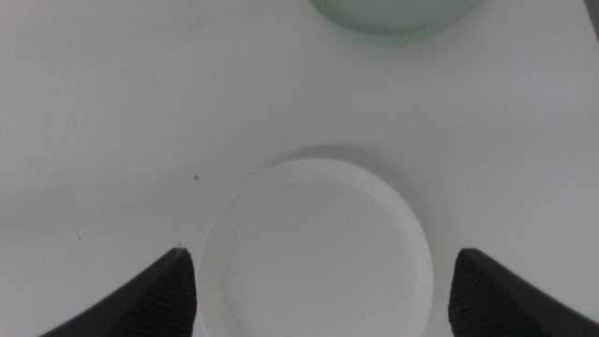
farther object (pixel column 591, row 227 | pixel column 129, row 161):
pixel column 129, row 161
farther object (pixel column 129, row 271 | pixel column 551, row 319):
pixel column 129, row 271
depth reading for pixel column 340, row 199:
35.9 cm
Euclidean distance pixel column 210, row 318 to pixel column 502, row 232:
24.1 cm
Distance (pixel column 340, row 199, pixel column 129, row 271):
19.6 cm
point-to-point distance pixel column 129, row 161–pixel column 551, row 319:
39.2 cm
camera-to-pixel column 210, row 318 distance:
33.8 cm
